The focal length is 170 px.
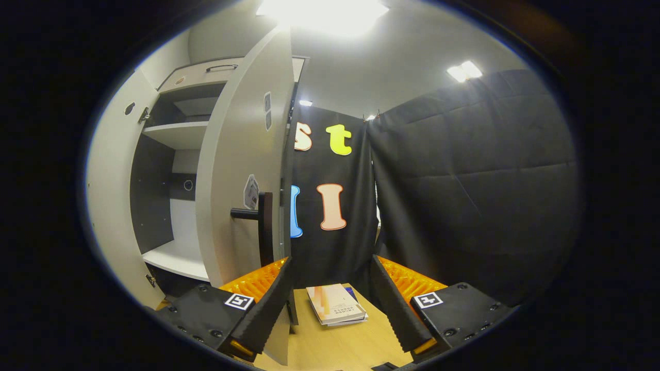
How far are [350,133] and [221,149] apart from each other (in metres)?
1.121

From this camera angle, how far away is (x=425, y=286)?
0.080 m

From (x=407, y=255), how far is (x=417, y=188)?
41.3 centimetres

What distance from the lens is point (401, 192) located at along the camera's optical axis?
858 millimetres

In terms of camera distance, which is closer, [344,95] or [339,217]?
[339,217]

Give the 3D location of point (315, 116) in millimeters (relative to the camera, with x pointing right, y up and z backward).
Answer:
(-97, 558, -1011)

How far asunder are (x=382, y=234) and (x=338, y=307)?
0.624 m

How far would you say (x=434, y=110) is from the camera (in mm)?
669

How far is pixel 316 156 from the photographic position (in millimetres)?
948

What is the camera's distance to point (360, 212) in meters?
1.003

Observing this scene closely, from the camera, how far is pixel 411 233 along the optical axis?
766 mm

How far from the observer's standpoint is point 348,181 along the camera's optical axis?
3.346ft

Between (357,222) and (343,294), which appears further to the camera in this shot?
(357,222)

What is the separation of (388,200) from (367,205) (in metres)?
0.142

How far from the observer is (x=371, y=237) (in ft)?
3.241

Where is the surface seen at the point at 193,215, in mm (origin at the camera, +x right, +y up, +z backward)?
(-574, -123, -503)

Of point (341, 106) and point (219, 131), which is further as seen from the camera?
point (341, 106)

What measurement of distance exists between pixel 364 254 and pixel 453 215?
0.613 m

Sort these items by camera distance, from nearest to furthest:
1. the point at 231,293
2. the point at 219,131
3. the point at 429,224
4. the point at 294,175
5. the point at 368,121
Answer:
1. the point at 231,293
2. the point at 219,131
3. the point at 429,224
4. the point at 294,175
5. the point at 368,121

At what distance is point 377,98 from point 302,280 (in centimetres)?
163.1

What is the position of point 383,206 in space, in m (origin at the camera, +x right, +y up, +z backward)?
(0.337, -0.120, -0.977)

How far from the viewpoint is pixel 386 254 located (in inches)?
36.09

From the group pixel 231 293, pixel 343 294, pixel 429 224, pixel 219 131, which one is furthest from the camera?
pixel 429 224
